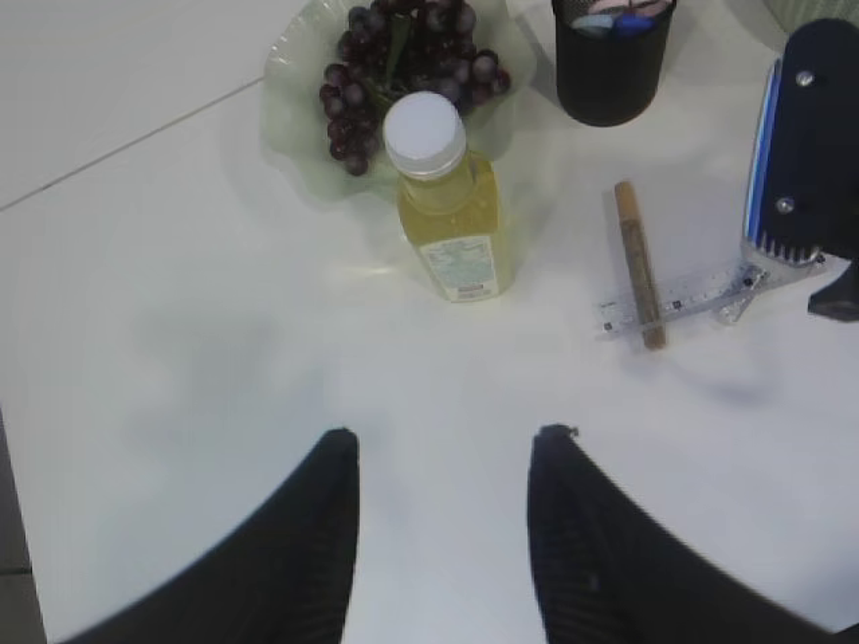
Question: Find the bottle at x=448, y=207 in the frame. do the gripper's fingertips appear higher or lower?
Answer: lower

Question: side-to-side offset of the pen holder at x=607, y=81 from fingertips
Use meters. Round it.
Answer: right: 0.12 m

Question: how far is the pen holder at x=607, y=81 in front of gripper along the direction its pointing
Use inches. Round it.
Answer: roughly 16 in

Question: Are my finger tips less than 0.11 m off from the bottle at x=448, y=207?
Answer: no

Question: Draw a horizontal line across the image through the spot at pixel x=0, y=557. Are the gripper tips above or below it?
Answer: above

